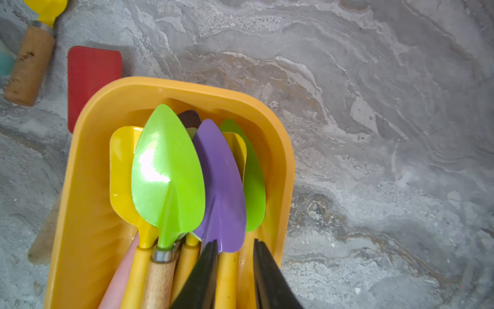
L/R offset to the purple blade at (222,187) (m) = 0.012 to the left
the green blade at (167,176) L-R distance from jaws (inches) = 2.1 to the left
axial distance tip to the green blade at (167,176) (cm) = 4.8
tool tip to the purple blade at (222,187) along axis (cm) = 4.2
